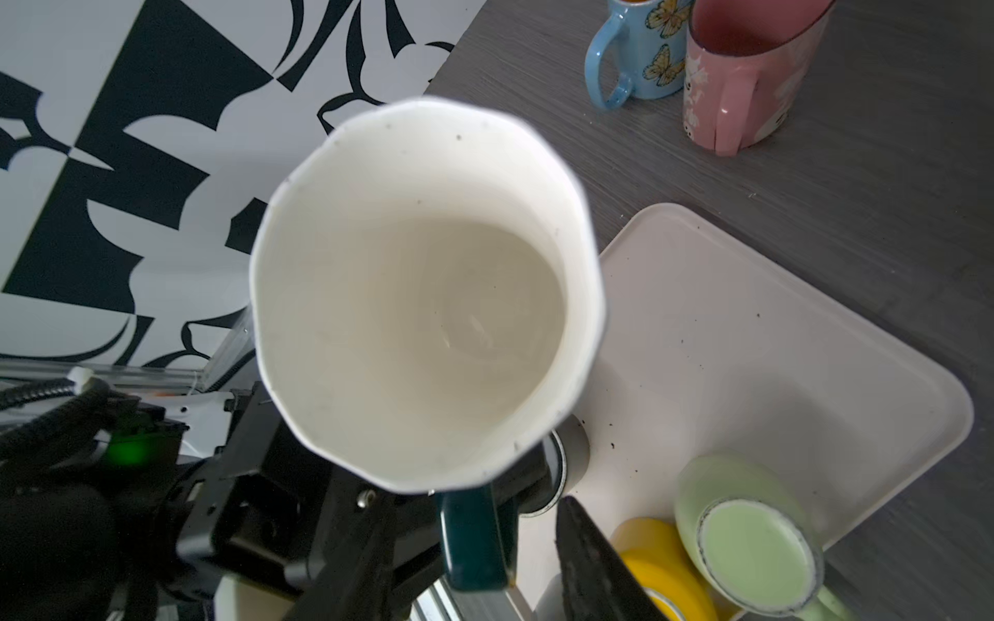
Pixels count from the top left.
Prompt: With the picture turned half a revolution, where would the pink mug located at (x=761, y=78) lie relative to the gripper, right or left?
Response: left

Prompt: Relative to the light green mug located at (x=743, y=527), is the camera's pointing error a leftward one?
Response: yes

Prompt: If the gripper moved sideways into the light green mug located at (x=743, y=527), which side of the gripper, left or right, would lead into the contact, as the camera sees it?
Response: right

Prompt: If we cropped this photo down to only its right half, would the pink mug located at (x=761, y=78) still be in it?
Response: yes

